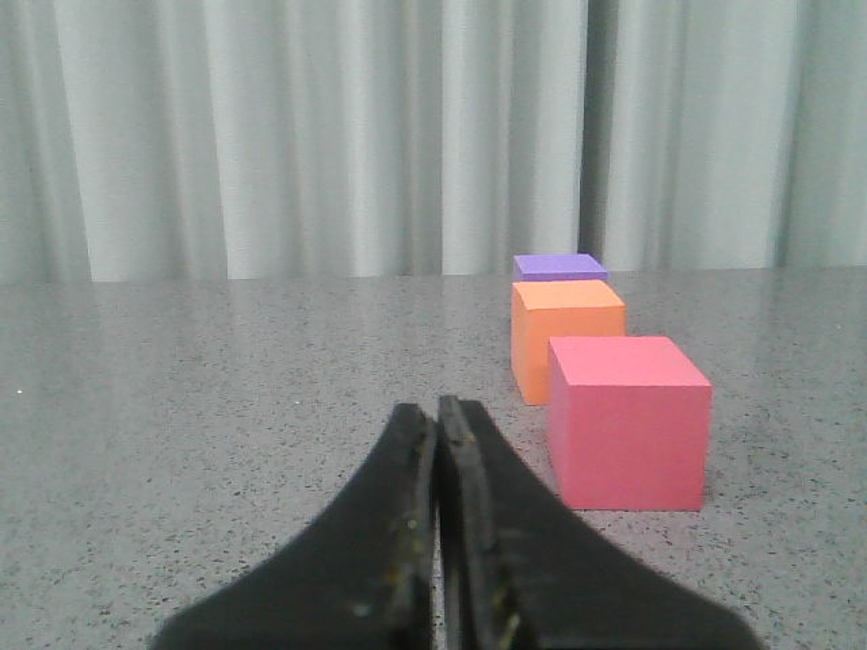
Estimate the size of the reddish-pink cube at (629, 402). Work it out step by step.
True size ~ 8.2 cm
Opposite edges: (629, 337), (629, 509)
Size in pixels = 509 - 337 = 172 px
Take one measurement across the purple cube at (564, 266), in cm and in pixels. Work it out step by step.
True size ~ 6.4 cm
Opposite edges: (513, 268), (601, 266)
Size in pixels = sqrt((601 - 513)**2 + (268 - 266)**2) = 88 px
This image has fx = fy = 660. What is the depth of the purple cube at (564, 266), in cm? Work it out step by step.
Distance = focal length * true size / size in pixels = 660 * 6.4 / 88 = 48.0 cm
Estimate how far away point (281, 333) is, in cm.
54.3
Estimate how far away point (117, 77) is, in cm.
68.1
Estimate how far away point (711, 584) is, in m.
0.252
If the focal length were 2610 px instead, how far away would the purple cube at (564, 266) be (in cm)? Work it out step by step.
Distance = focal length * true size / size in pixels = 2610 * 6.4 / 88 = 189.8 cm
